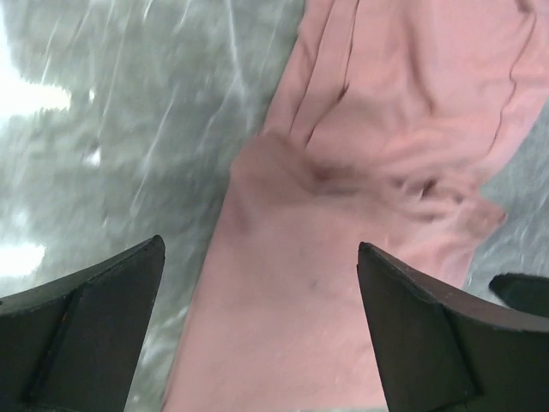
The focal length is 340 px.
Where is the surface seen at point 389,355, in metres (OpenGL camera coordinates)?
(0.037, -0.048, -0.108)

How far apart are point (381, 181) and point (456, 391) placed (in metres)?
0.19

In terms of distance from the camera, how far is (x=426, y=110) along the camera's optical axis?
0.25 m

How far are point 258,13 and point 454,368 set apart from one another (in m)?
0.20

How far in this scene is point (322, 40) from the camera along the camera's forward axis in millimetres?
209

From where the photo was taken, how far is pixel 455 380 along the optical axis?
0.07 meters

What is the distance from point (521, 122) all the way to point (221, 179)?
255 millimetres

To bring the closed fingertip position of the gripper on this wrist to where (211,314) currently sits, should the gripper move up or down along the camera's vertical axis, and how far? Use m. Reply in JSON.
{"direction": "down", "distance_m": 0.055}

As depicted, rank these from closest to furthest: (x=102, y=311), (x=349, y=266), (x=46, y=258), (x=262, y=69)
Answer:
(x=102, y=311), (x=46, y=258), (x=262, y=69), (x=349, y=266)

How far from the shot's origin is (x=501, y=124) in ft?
0.88

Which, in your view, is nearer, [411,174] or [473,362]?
[473,362]

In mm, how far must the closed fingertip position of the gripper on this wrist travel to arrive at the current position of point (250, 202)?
75

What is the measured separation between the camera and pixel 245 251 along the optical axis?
0.23 m

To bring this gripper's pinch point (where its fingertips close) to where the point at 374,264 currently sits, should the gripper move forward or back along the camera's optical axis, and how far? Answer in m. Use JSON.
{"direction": "back", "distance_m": 0.024}

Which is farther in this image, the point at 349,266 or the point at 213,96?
the point at 349,266

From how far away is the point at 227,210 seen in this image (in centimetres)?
21.5

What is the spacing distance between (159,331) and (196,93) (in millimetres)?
150

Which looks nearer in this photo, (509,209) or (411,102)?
(411,102)

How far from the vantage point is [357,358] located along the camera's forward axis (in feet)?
0.94

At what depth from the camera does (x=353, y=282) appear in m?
0.28

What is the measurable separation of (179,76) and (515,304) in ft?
0.80

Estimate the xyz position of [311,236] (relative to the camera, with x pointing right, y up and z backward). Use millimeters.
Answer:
(28, -21, -248)

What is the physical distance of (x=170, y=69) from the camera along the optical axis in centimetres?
18.1

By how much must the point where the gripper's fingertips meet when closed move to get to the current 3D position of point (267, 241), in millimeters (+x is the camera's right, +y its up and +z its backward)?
(2, -5, -84)

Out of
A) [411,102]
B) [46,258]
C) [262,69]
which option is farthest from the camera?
[411,102]

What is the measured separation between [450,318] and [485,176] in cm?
27.1

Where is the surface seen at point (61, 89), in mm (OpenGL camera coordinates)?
(-104, 58, -162)
